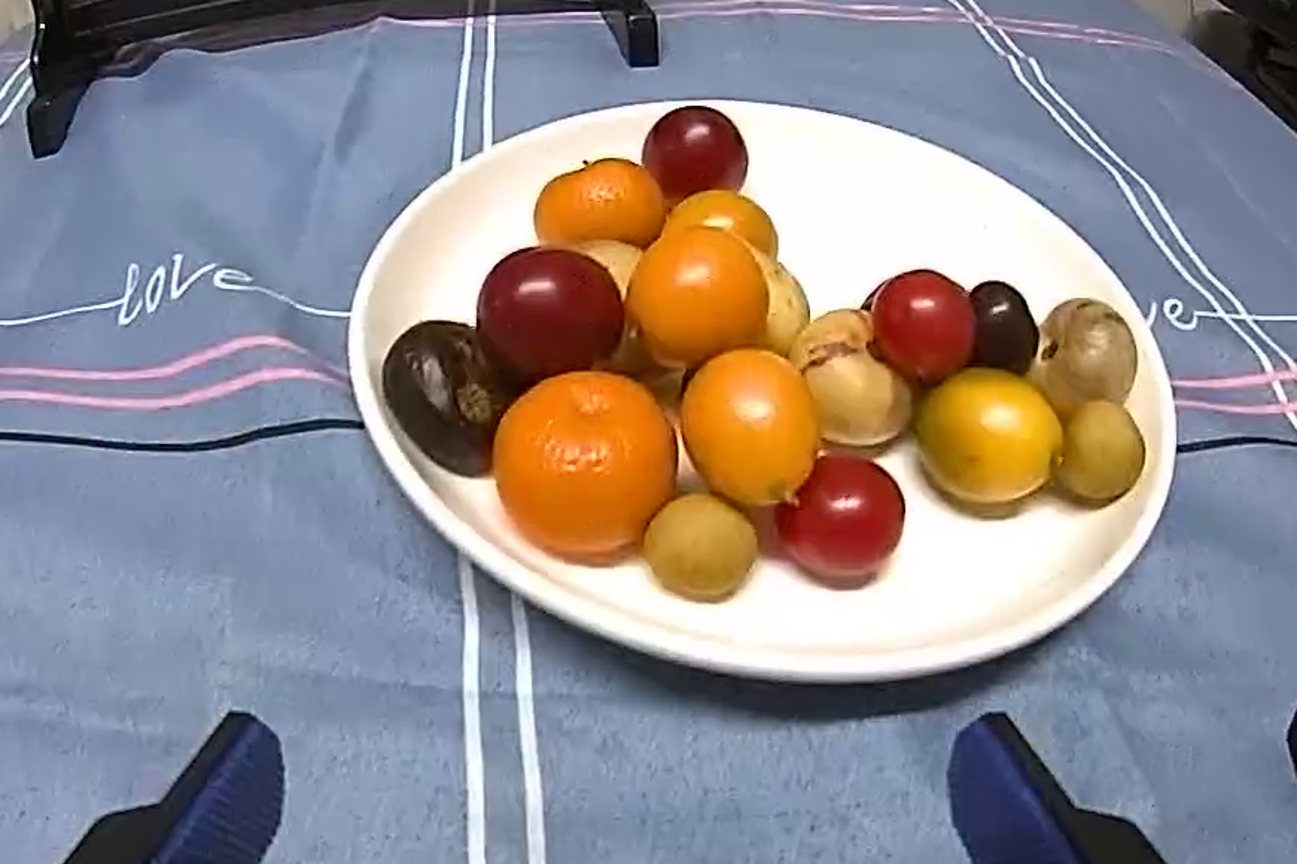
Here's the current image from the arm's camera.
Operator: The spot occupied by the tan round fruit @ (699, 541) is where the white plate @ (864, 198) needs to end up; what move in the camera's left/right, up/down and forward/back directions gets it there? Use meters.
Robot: left: 0.080, then down: 0.125, then back: 0.128
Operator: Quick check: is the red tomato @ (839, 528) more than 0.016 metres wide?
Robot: Yes.
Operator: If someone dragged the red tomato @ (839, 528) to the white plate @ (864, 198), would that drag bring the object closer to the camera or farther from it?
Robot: farther
